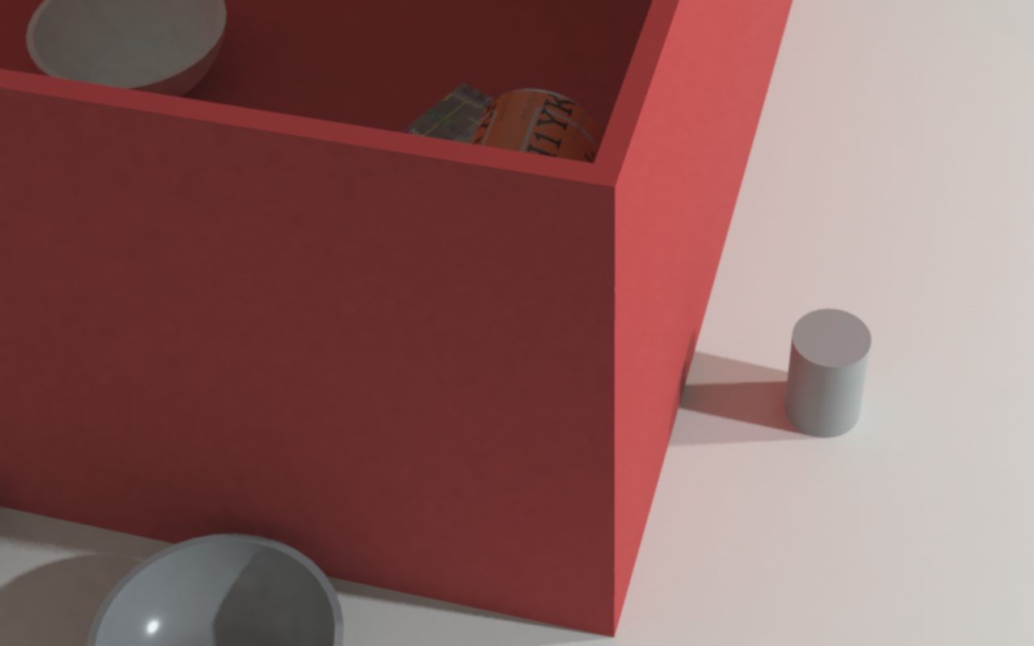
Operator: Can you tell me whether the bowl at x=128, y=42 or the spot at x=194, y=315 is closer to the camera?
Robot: the spot at x=194, y=315
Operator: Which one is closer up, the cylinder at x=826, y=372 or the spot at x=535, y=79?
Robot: the cylinder at x=826, y=372
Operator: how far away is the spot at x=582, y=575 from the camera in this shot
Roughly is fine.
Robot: 63 cm
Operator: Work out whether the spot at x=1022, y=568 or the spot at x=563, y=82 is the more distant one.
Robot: the spot at x=563, y=82
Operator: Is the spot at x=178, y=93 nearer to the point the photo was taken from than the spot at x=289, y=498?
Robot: no
